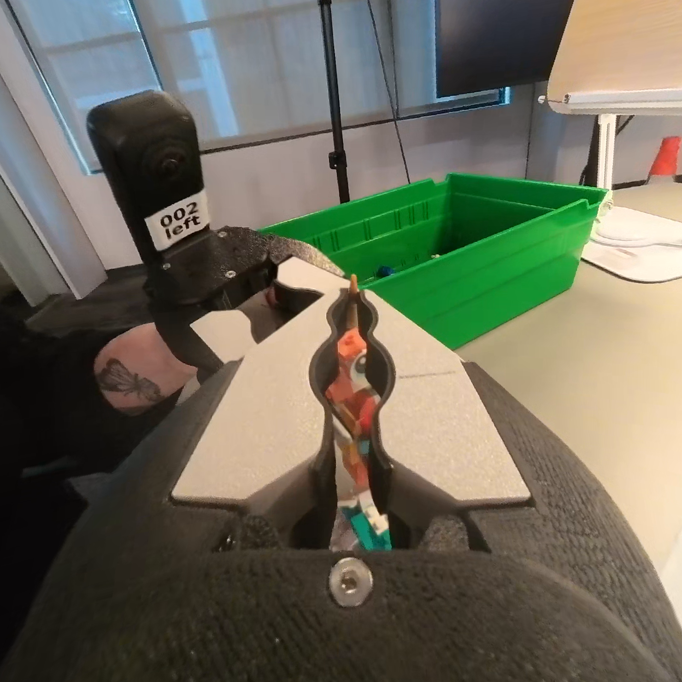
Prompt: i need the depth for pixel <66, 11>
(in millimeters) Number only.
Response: 2183

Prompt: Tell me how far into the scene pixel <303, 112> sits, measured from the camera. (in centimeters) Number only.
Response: 248.2

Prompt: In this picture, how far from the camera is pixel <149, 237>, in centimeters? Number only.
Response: 20.7

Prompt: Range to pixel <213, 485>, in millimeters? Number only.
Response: 69

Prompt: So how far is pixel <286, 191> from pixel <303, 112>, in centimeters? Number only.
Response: 53.3

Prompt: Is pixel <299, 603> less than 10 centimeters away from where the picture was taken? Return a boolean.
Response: true

